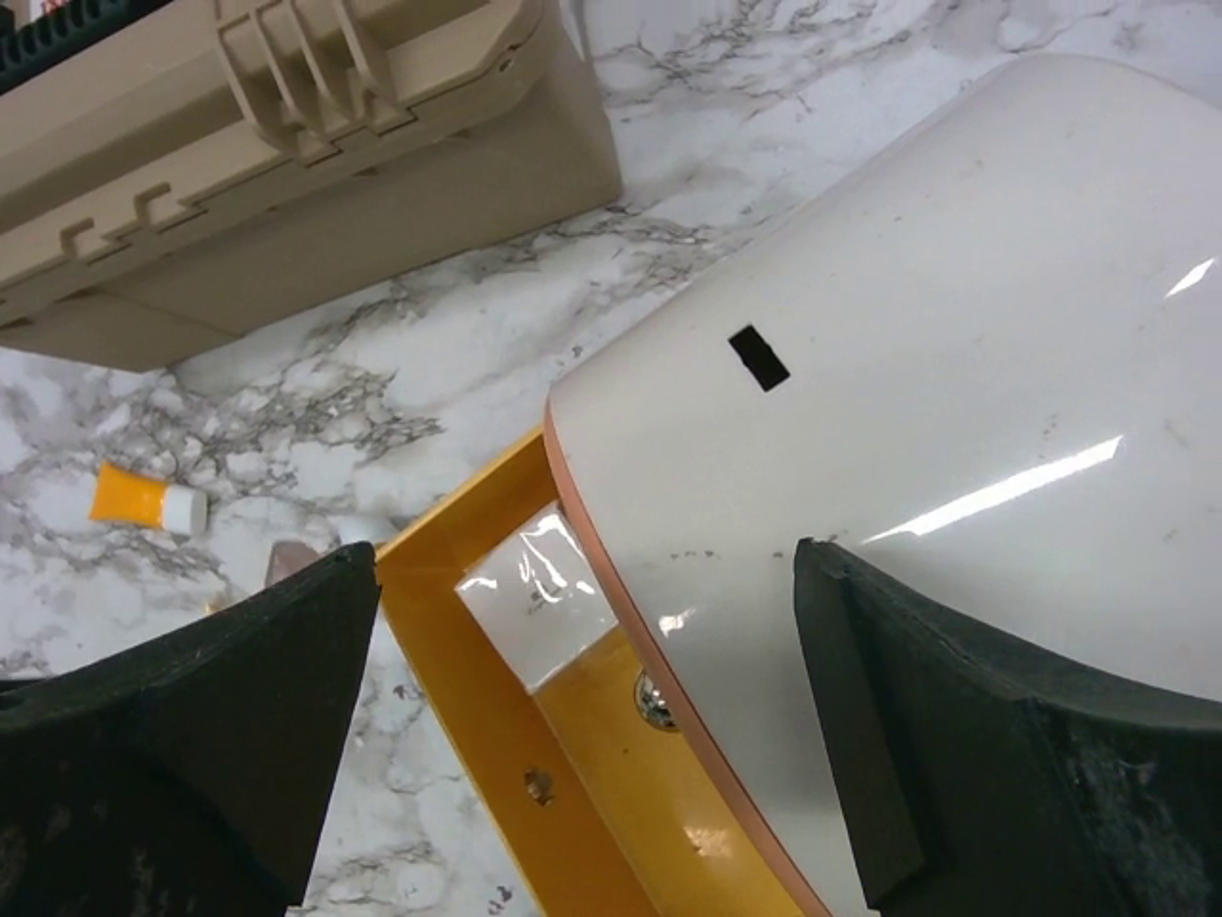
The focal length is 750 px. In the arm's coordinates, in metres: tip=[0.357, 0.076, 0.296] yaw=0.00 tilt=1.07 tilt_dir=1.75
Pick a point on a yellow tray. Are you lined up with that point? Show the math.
Yellow tray: at (608, 812)
Where the gripper would land if it went straight down: (634, 566)
Error right in the picture ≈ -0.066 m
Error up in the picture ≈ -0.100 m
Picture right, in the arm's axes = (cos(yaw), sin(yaw)) = (cos(0.00), sin(0.00)) = (1.000, 0.000)
Picture up, in the arm's axes = (-sin(yaw), cos(yaw)) = (0.000, 1.000)
Move = error right · picture right + error up · picture up = -0.066 · (1.000, 0.000) + (-0.100) · (0.000, 1.000) = (-0.066, -0.100) m
New position = tip + move = (0.357, 0.076) + (-0.066, -0.100) = (0.291, -0.024) m
Length of the move = √((-0.066)² + (-0.100)²) = 0.120 m
Lined up (within 0.02 m)? 0.120 ≥ 0.02, so no
